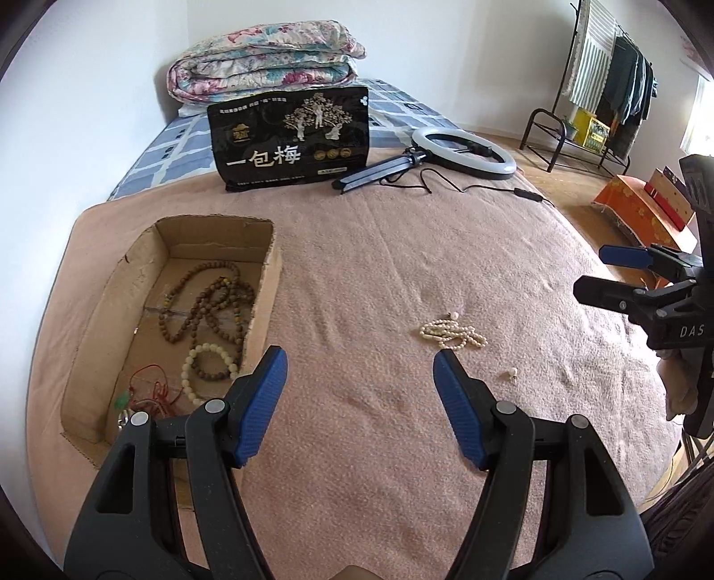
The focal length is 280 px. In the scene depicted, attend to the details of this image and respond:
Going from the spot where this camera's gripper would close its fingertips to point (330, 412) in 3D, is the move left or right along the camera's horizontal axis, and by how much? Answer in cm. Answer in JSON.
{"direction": "left", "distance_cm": 2.3}

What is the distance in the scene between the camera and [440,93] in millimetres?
1391

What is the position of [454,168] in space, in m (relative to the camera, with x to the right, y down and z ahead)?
(0.189, -0.220, 0.483)

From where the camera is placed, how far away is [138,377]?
19.3 cm

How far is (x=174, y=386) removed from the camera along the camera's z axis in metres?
0.196

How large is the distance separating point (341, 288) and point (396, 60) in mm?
1560

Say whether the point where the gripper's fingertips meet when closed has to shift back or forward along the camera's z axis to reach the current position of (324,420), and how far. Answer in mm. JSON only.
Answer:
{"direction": "forward", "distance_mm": 71}

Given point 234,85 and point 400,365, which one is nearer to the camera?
point 400,365

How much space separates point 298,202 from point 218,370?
0.849ft

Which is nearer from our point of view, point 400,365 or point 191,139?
point 400,365

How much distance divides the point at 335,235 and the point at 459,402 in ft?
0.924

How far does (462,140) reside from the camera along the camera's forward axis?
0.616m

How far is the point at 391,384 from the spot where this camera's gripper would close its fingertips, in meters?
0.112

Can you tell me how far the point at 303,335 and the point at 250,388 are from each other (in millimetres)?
168

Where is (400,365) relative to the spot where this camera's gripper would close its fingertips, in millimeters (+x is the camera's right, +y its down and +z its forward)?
(38, 40, 107)

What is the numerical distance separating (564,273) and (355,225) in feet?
1.051

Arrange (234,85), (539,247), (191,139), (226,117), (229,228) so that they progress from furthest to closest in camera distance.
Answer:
(234,85) > (191,139) > (539,247) > (226,117) > (229,228)

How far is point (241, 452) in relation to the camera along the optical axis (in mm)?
61

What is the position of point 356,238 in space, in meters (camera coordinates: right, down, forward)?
(-0.002, -0.054, 0.340)

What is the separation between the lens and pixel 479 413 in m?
0.071

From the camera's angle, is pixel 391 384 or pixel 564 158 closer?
pixel 391 384

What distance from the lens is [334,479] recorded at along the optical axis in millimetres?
171

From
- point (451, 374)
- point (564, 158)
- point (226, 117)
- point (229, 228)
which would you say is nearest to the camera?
point (451, 374)

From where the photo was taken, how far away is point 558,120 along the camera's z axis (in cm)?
116.6

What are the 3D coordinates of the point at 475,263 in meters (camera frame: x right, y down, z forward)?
(0.147, -0.022, 0.324)

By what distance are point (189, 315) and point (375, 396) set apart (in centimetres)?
19.6

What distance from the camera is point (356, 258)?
1.039ft
